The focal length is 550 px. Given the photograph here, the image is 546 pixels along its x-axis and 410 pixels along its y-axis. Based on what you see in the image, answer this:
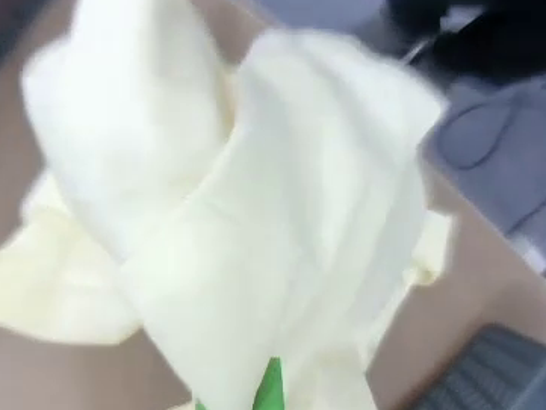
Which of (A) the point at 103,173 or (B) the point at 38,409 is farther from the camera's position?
(B) the point at 38,409

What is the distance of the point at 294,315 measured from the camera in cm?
14.1

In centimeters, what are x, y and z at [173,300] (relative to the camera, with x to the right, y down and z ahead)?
(-2.3, 2.2, 12.4)

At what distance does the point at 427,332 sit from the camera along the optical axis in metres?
0.43

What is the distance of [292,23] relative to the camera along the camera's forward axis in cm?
127.5

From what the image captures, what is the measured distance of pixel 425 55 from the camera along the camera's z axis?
124.4 cm

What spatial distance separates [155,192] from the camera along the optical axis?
127 millimetres

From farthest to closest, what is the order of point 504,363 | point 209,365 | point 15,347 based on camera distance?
point 15,347 > point 504,363 > point 209,365

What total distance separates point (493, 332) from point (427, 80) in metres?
0.96

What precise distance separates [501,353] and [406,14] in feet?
2.72

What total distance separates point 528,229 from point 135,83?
1390mm

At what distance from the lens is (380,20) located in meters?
1.24

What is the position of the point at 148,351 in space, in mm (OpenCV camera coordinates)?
(-101, 118, 428)

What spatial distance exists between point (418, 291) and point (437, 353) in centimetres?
5.8

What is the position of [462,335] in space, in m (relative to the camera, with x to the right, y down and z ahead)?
(0.159, 0.107, 0.434)

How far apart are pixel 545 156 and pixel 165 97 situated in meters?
1.40

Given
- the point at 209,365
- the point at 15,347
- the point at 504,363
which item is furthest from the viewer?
the point at 15,347

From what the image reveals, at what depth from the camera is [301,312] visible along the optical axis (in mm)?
144

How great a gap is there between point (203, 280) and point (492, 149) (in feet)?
4.33

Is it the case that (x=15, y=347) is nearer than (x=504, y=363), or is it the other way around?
(x=504, y=363)

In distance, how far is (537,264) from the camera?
1322 mm

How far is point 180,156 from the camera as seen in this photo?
12.7 centimetres

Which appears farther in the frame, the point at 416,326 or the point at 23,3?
the point at 416,326
